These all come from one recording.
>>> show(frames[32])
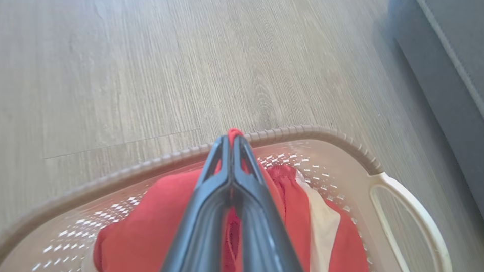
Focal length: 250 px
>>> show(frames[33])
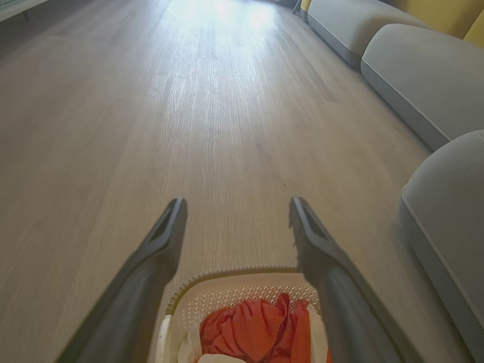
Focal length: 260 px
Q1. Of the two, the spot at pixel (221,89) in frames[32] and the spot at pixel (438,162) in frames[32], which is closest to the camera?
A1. The spot at pixel (221,89) in frames[32]

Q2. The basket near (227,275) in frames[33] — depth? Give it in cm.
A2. 39.9 cm

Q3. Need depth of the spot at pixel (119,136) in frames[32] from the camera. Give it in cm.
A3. 31.2 cm

